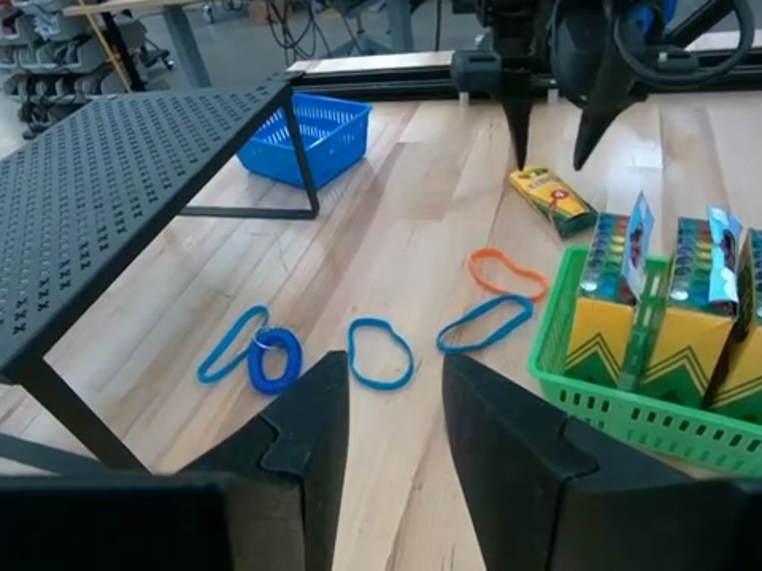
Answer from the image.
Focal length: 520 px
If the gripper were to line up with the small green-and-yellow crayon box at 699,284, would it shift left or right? Right!
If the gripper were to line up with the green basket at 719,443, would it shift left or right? Right!
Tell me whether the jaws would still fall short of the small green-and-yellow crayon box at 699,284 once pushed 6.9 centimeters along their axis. yes
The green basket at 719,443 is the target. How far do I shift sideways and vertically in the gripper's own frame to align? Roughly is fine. The in-plane displacement from the gripper axis to the green basket at 719,443 amounts to 17 centimeters to the right and 10 centimeters down.
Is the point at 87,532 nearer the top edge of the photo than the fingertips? No.
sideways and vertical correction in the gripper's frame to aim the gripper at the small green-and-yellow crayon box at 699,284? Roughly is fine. You'd move 15 centimeters to the right and 2 centimeters down.
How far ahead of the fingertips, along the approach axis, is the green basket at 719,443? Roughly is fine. 11 centimeters from the fingertips.
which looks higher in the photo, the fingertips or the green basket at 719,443 The fingertips are higher in the photo.
